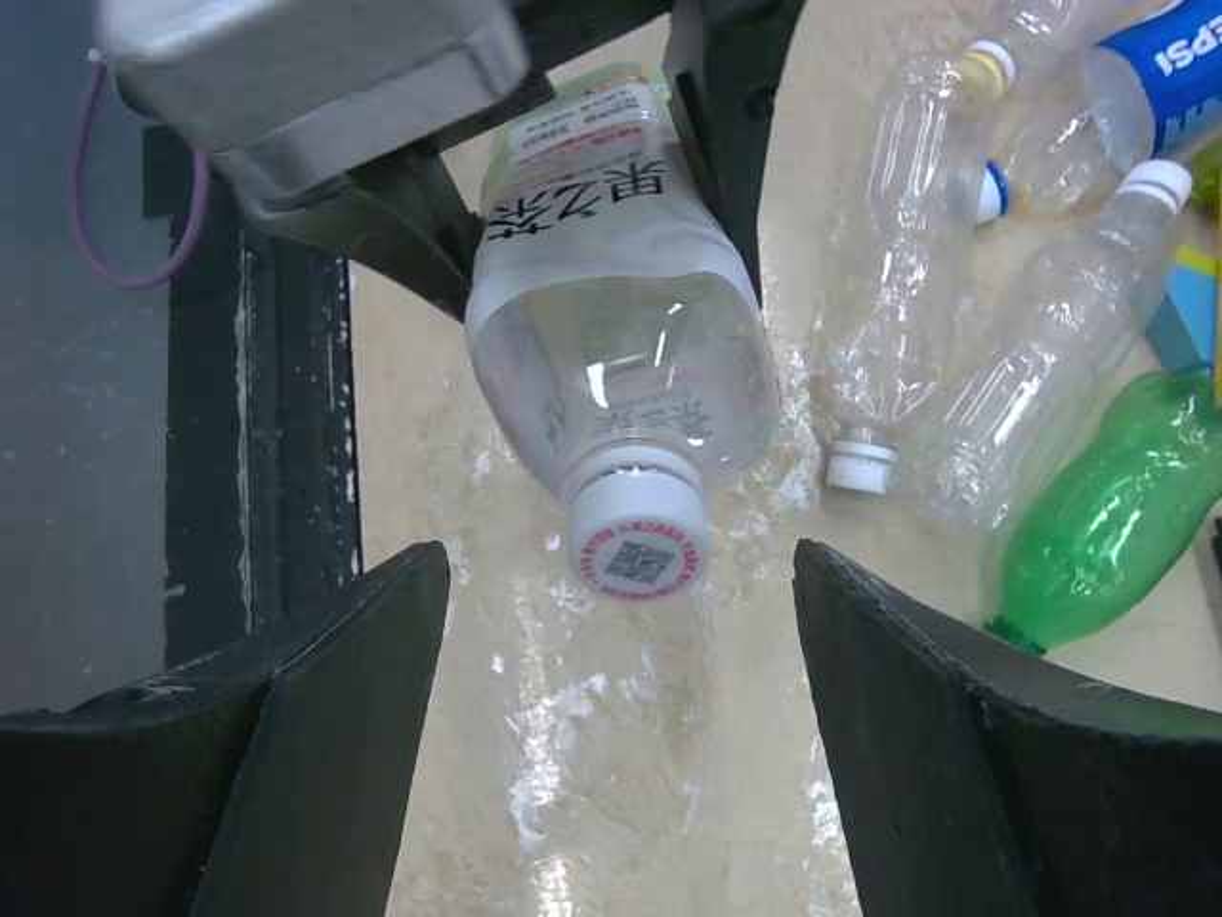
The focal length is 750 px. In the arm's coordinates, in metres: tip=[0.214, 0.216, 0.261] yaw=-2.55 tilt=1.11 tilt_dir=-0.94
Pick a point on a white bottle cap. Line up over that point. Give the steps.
White bottle cap: pixel (638, 520)
Where the gripper would land: (620, 561)
Gap right in the image ≈ 0.005 m
Gap up in the image ≈ 0.007 m
Image right, in the arm's axes = (cos(yaw), sin(yaw)) = (cos(-2.55), sin(-2.55)) = (-0.830, -0.558)
Image up, in the arm's axes = (-sin(yaw), cos(yaw)) = (0.558, -0.830)
Move = gap right × image right + gap up × image up = 0.005 × (-0.830, -0.558) + 0.007 × (0.558, -0.830) = (0.000, -0.009) m
New position = tip + move = (0.214, 0.216) + (0.000, -0.009) = (0.214, 0.207) m
Distance to move = √(0.000² + (-0.009)²) = 0.009 m
Lined up before the move (within 0.02 m)? 0.009 < 0.02, so yes
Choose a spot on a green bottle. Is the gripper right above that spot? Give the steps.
Green bottle: pixel (1117, 516)
Where the gripper would land: (620, 561)
Gap right in the image ≈ 0.200 m
Gap up in the image ≈ 0.037 m
Image right, in the arm's axes = (cos(yaw), sin(yaw)) = (cos(-2.55), sin(-2.55)) = (-0.830, -0.558)
Image up, in the arm's axes = (-sin(yaw), cos(yaw)) = (0.558, -0.830)
Move = gap right × image right + gap up × image up = 0.200 × (-0.830, -0.558) + 0.037 × (0.558, -0.830) = (-0.145, -0.142) m
New position = tip + move = (0.214, 0.216) + (-0.145, -0.142) = (0.069, 0.074) m
Distance to move = √((-0.145)² + (-0.142)²) = 0.203 m
Lined up (within 0.02 m)? 0.203 ≥ 0.02, so no
